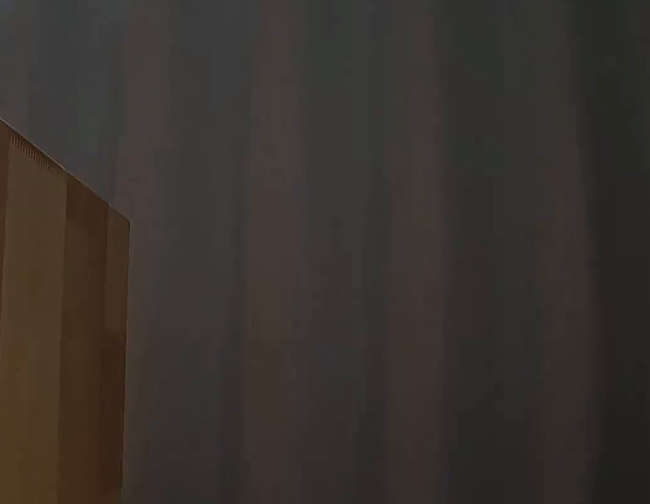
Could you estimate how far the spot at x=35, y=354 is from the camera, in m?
About 0.308 m
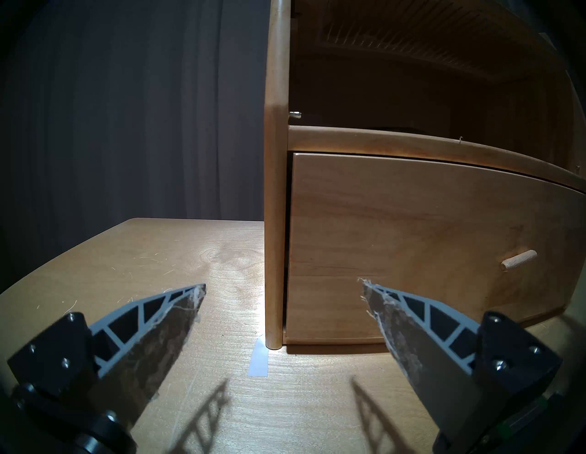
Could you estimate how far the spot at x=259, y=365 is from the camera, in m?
About 0.163 m
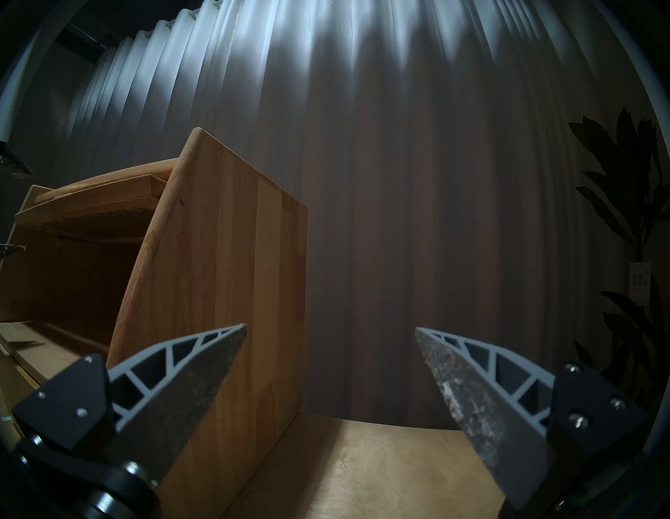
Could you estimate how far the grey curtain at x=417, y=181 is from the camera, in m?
About 0.941 m
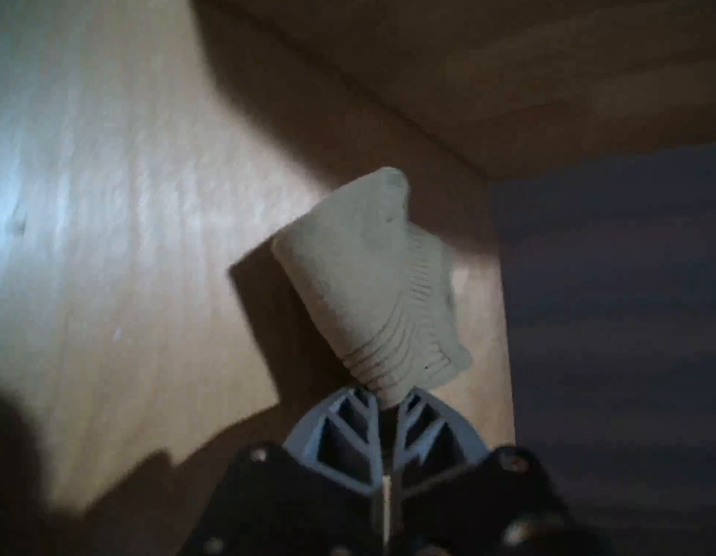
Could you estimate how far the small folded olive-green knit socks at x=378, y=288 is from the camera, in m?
About 0.114 m
